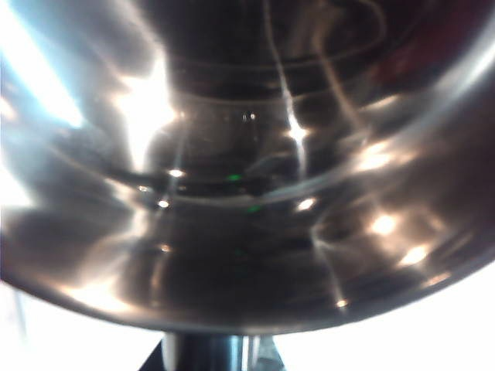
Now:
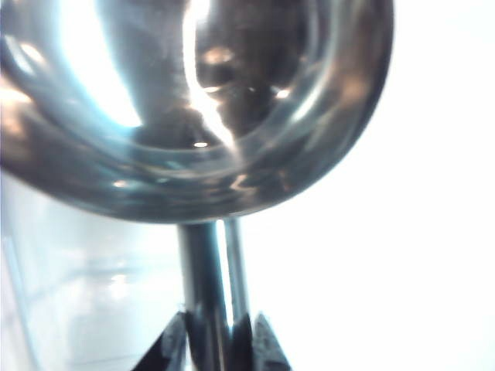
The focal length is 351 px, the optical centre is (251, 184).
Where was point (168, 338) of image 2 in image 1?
on the gripper
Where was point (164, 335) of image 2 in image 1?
on the gripper
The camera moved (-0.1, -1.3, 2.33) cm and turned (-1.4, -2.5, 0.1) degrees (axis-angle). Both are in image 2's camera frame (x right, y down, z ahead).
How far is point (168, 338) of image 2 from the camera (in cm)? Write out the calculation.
Same point in image 1: it moves with the camera, so can't triangulate
Estimated depth ≈ 8.5 cm
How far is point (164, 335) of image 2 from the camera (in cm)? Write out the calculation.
Same point in image 1: it moves with the camera, so can't triangulate
Estimated depth ≈ 8.6 cm
